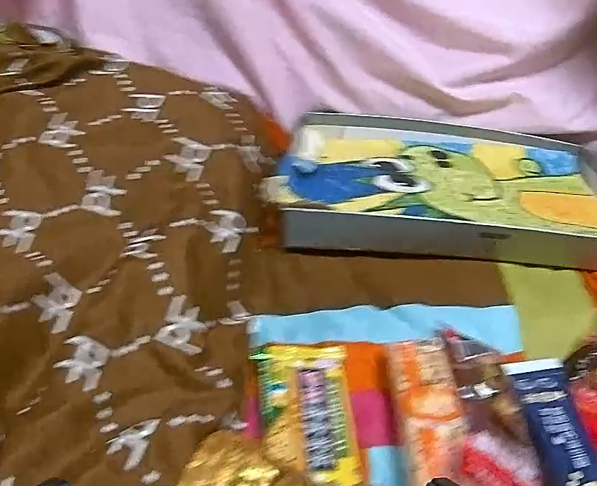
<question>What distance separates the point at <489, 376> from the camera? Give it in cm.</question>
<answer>29.9</answer>
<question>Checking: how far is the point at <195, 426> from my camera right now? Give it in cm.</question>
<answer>26.5</answer>
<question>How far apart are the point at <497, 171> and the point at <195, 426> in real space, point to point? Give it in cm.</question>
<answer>46.3</answer>
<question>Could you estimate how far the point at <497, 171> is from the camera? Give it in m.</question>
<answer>0.584</answer>
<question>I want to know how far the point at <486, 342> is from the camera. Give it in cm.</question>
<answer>36.2</answer>
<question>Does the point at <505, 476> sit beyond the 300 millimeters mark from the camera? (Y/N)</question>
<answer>N</answer>
